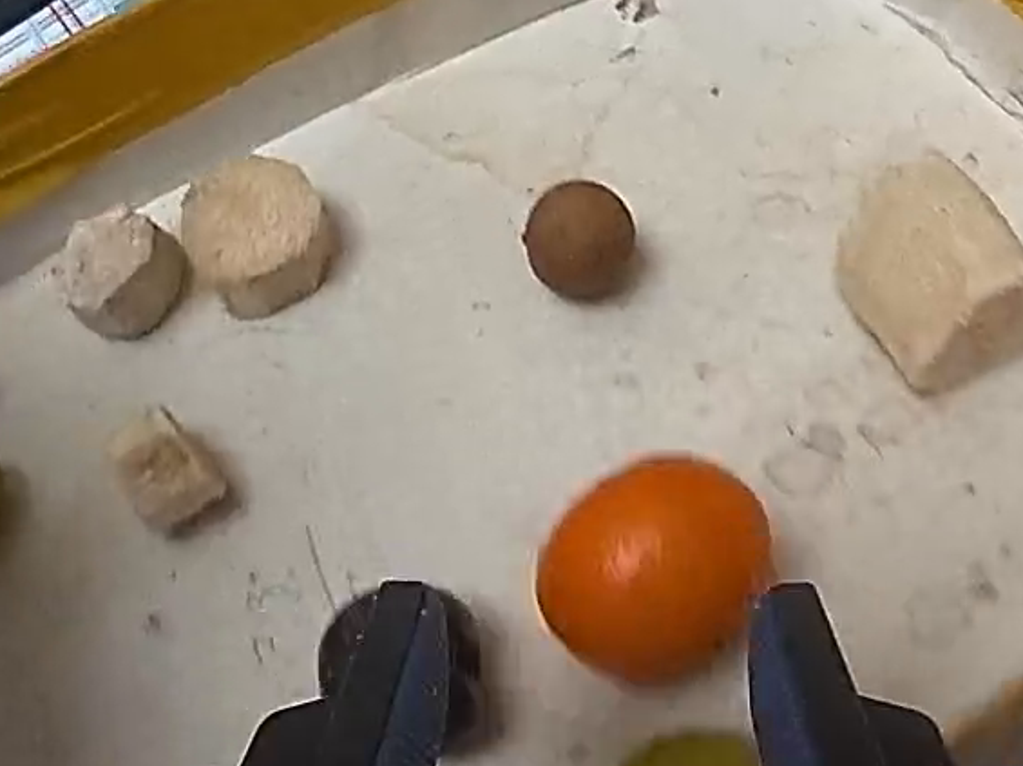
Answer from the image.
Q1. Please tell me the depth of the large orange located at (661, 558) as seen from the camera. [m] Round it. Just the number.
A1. 0.15

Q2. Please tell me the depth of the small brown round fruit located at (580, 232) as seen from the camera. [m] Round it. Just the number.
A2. 0.20

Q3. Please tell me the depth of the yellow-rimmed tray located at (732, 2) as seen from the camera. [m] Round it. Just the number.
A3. 0.26

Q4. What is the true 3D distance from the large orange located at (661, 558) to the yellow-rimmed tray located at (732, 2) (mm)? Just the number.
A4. 152

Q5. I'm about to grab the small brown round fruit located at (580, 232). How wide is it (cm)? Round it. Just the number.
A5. 2

